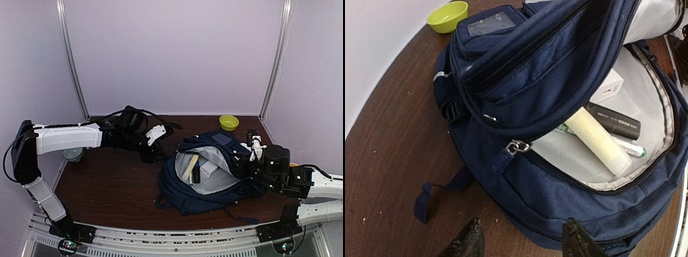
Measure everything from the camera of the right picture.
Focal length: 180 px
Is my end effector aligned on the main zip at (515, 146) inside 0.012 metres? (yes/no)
No
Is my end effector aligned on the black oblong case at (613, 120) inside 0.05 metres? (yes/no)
No
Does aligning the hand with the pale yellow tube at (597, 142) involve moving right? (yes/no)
Yes
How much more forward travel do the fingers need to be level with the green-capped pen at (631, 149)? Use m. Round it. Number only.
0.08
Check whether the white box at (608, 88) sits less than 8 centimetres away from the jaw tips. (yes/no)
No
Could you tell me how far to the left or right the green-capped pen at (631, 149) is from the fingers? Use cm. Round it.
11 to the right
